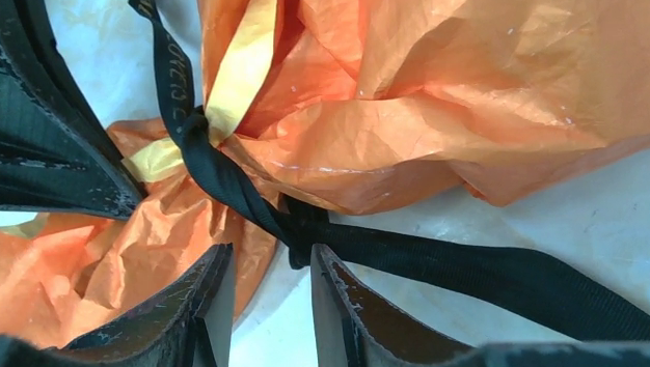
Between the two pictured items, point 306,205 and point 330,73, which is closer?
point 330,73

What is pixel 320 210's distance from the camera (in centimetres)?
18.2

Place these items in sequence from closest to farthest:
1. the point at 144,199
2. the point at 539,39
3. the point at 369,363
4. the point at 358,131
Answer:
the point at 369,363, the point at 539,39, the point at 358,131, the point at 144,199

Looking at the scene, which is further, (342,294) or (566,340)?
(566,340)

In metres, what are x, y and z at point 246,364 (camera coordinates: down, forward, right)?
(0.083, 0.200, -0.036)

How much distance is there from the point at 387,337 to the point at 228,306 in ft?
0.20

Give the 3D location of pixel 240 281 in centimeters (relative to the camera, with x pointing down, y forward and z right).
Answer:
(4.2, 18.9, -3.7)

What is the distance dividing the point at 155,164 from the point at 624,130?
0.519 feet

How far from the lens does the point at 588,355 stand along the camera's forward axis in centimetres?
3.5

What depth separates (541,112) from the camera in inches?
3.63

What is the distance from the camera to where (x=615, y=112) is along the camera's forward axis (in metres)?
0.09

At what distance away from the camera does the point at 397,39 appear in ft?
0.33

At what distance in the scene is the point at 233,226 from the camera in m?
0.17

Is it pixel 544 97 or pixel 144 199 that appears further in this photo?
pixel 144 199

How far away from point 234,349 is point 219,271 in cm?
10.7

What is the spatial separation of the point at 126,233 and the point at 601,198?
171mm

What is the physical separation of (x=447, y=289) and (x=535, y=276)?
0.112 feet

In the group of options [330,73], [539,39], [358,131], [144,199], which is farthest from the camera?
[144,199]

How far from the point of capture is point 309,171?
0.408 ft

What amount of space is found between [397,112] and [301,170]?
36mm

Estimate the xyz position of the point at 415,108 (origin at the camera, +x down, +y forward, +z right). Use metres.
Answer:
(-0.016, 0.100, 0.019)

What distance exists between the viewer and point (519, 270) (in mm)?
151

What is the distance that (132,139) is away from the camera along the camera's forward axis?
20.6cm
